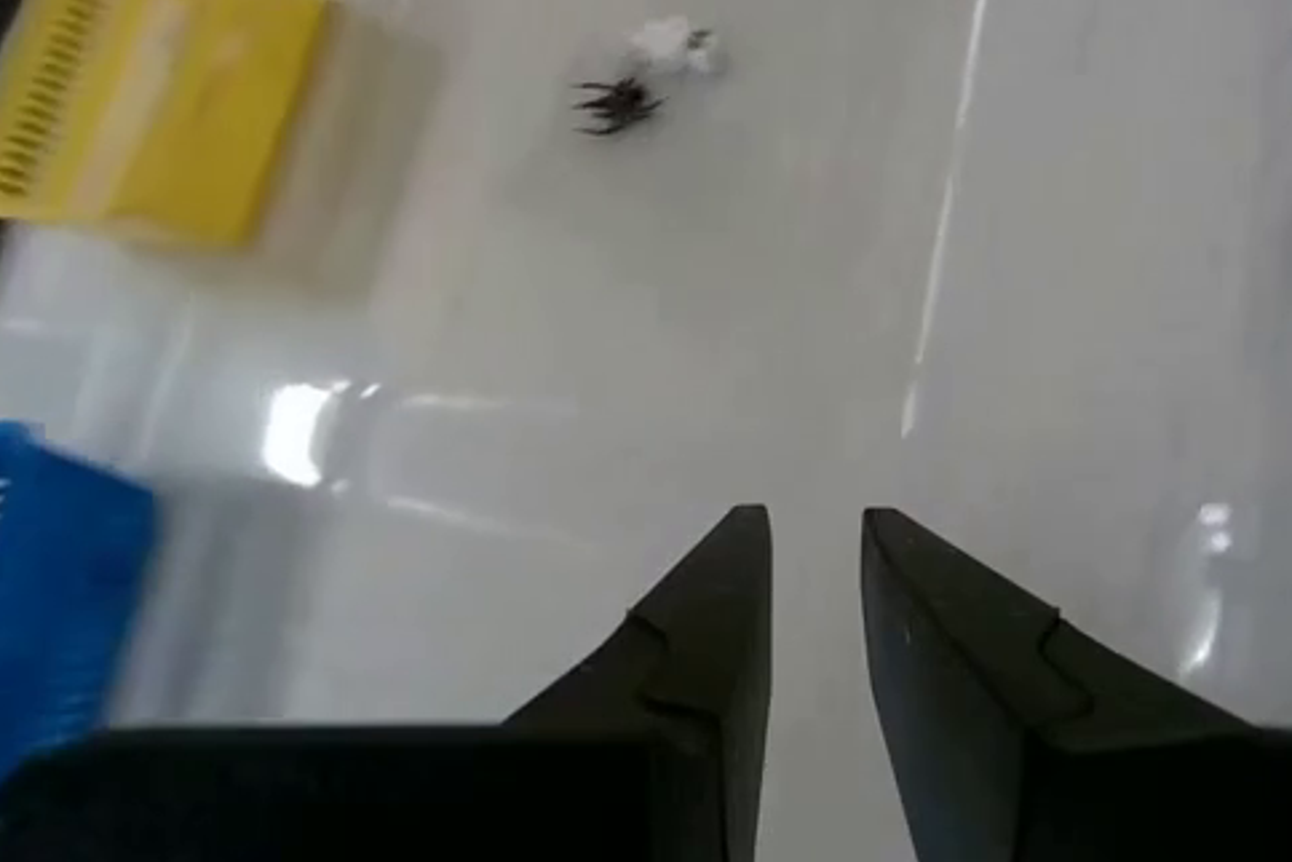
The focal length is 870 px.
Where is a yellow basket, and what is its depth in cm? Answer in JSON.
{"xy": [169, 148], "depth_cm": 32.2}
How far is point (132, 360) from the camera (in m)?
0.369
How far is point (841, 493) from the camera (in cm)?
23.8
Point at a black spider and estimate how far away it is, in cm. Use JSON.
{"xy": [627, 103], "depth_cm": 30.3}
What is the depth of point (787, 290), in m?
0.262
